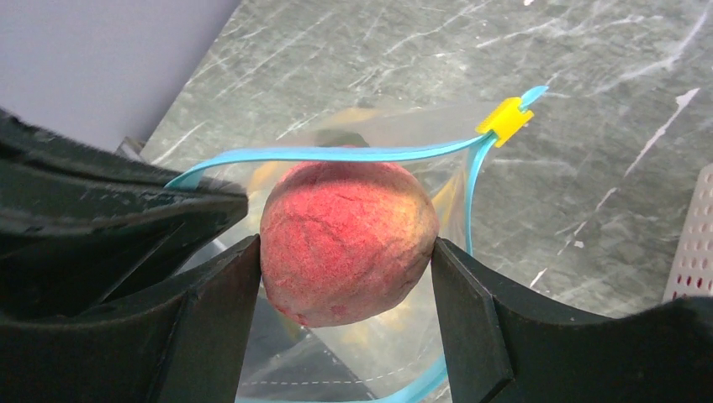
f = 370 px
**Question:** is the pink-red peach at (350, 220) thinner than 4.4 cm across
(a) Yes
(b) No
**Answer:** b

